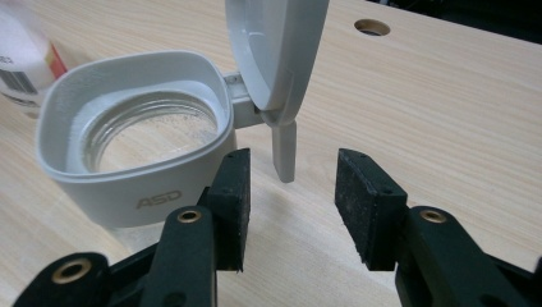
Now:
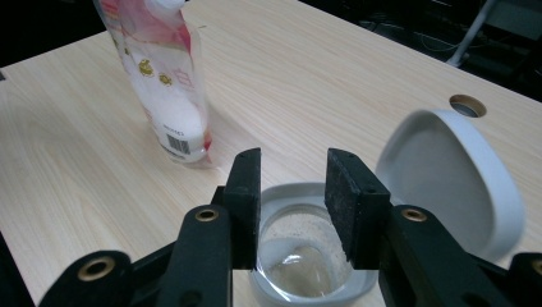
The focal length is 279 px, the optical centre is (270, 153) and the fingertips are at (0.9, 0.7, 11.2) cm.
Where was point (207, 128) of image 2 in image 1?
[50, 52]
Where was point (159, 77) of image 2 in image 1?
out of view
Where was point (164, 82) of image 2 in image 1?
out of view
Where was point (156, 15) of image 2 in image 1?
out of view
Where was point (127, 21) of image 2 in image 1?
out of view
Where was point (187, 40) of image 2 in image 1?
out of view
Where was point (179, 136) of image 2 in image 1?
[7, 64]
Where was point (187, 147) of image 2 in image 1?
[28, 83]
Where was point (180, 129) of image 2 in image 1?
[5, 54]
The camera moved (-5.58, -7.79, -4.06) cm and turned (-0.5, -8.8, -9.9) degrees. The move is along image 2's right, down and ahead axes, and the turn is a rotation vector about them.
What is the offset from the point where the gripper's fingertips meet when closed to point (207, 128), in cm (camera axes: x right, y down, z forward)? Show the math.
Match in image 1: (50, 52)
Lens distortion: small
Corrected for the turn = (50, 52) rotated by (0.5, 8.8, 9.9) degrees = (130, 29)
Shift in y = 29 - 128 = -99 px
Pixels from centre = 29 - 153 = -124 px
Depth = (focal length · move down - pixels from centre · move ahead) / shift = (279 · (-7.79) - (-124) · (-4.06)) / (-99) = (-2173.41 - 503.44) / (-99) = -2676.85 / (-99) = 27.0 cm
Right of the camera = (x - centre x) · depth / focal length = (207 - 270) · 27.0 / 279 = -6.1 cm
Down from the camera = (y - centre y) · depth / focal length = (128 - 153) · 27.0 / 279 = -2.4 cm
Offset = (right, down, depth) - fingertips = (-6.1, -2.4, 27.0) - (0.9, 0.7, 11.2) = (-7.0, -3.1, 15.8) cm
Between the fingers? no
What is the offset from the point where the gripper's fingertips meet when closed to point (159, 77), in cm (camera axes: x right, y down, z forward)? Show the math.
Match in image 1: out of view, so can't triangulate
Depth by eye ≈ 22.9 cm
Right of the camera = (x - centre x) · depth / focal length = (159 - 270) · 22.9 / 279 = -9.1 cm
Down from the camera = (y - centre y) · depth / focal length = (77 - 153) · 22.9 / 279 = -6.2 cm
Offset = (right, down, depth) - fingertips = (-9.1, -6.2, 22.9) - (0.9, 0.7, 11.2) = (-10.0, -6.9, 11.7) cm
Between the fingers? no
